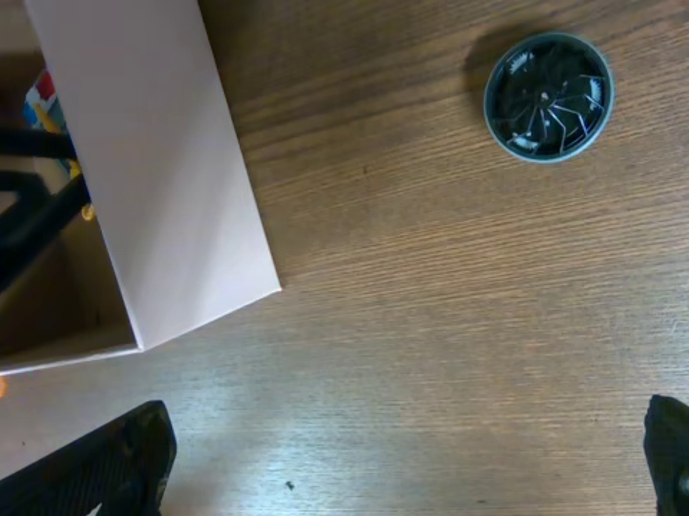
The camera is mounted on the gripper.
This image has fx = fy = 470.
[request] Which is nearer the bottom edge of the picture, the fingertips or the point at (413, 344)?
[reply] the fingertips
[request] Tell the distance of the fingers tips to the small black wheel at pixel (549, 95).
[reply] 15.3cm
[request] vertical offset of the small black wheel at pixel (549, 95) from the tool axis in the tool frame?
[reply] up by 5.2cm
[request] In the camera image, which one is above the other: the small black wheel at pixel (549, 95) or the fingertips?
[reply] the small black wheel at pixel (549, 95)
